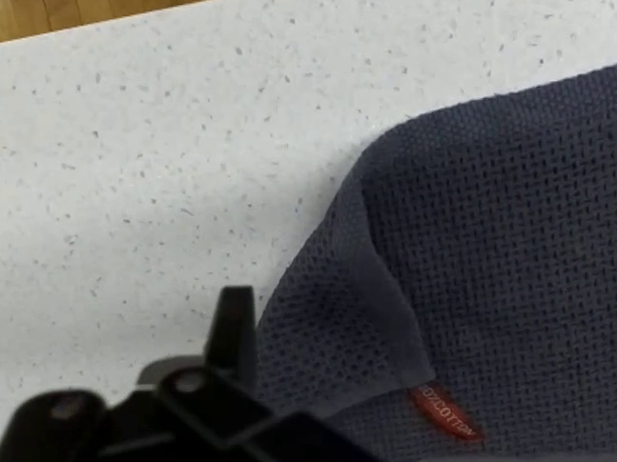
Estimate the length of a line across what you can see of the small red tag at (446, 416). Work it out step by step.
Real span ≈ 3.5 cm
Edges: (418, 388), (470, 440)
Apparent span = √((470 − 418)² + (440 − 388)²) = 74 px
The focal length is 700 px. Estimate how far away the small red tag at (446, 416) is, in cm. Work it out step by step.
Distance = focal length × real span ÷ apparent span = 700 × 3.5 ÷ 74 = 33.1 cm
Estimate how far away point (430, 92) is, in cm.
29.3
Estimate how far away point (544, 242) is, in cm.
29.9
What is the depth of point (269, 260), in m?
0.33
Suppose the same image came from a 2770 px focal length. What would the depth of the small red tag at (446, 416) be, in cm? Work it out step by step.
Distance = focal length × real span ÷ apparent span = 2770 × 3.5 ÷ 74 = 131.0 cm
